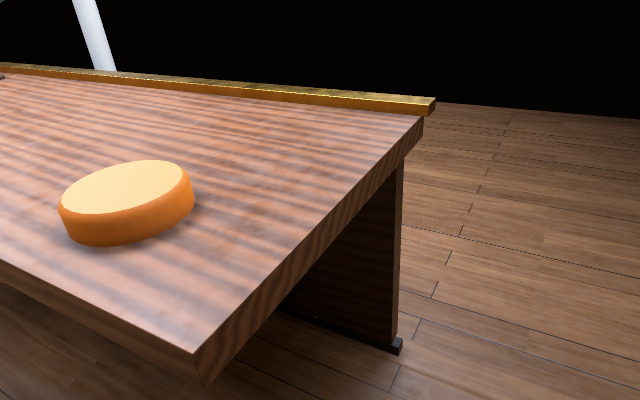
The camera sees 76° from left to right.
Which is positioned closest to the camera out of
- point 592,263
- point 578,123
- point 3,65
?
point 592,263

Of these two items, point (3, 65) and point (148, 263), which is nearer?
point (148, 263)

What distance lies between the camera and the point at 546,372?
1494 mm

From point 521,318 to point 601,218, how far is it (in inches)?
39.69

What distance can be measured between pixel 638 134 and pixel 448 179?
1.723 m

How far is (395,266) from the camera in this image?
4.626 ft

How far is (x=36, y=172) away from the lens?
0.988 m

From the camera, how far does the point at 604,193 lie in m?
2.518

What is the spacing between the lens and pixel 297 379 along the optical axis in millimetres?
1537

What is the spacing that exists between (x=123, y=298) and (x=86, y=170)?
0.528 m

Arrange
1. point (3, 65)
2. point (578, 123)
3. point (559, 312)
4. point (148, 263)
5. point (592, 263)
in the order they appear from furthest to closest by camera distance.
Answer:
point (578, 123) > point (3, 65) > point (592, 263) > point (559, 312) > point (148, 263)

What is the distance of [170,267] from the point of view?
0.635 meters

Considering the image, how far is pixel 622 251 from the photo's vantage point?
2.042 metres

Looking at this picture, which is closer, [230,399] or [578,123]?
[230,399]

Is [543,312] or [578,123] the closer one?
[543,312]

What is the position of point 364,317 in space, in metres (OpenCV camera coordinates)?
(0.171, 0.451, 1.582)

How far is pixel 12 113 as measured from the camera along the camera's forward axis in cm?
145.5

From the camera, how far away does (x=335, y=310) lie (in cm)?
164.8

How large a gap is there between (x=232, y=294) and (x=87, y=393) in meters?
1.365

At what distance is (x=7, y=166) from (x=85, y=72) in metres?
0.963

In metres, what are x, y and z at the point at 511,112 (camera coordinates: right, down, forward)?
(1.792, -0.819, 3.854)

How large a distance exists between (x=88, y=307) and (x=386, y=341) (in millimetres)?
1222

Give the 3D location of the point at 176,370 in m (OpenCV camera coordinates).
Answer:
(-0.187, 0.222, 0.536)
